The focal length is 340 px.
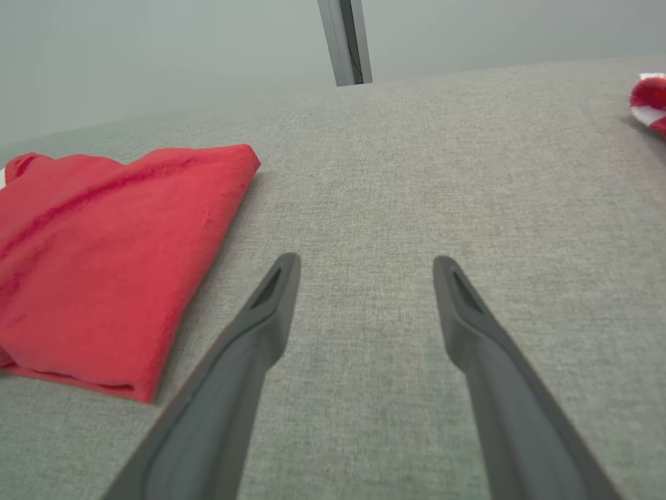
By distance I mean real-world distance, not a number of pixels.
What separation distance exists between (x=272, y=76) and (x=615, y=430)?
2.363ft

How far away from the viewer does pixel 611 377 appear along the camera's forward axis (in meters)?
0.105

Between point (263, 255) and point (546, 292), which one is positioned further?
point (263, 255)

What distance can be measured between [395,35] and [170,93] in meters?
0.464

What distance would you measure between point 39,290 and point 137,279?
49 mm

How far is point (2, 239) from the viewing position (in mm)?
191

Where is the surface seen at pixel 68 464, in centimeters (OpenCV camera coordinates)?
(-10.0, 8.1, 13.5)

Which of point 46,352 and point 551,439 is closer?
point 551,439

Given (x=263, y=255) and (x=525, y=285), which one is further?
(x=263, y=255)

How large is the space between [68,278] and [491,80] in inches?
13.34

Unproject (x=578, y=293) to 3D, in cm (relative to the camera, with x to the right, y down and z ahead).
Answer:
(9.8, 1.7, 12.6)

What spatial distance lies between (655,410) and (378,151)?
0.194 metres

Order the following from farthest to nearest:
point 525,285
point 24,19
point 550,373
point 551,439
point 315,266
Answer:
point 24,19
point 315,266
point 525,285
point 550,373
point 551,439

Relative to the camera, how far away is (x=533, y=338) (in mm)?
120

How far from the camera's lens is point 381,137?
0.805ft

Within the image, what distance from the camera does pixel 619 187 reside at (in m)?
0.159

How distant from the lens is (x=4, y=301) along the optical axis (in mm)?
172

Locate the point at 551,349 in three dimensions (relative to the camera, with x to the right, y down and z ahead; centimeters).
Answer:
(7.9, 3.6, 11.6)

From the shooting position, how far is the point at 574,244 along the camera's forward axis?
5.58 inches

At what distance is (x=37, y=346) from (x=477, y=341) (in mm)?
175

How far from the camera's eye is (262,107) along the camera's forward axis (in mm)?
351

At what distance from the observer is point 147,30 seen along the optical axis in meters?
0.646

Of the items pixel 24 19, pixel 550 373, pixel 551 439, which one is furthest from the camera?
pixel 24 19
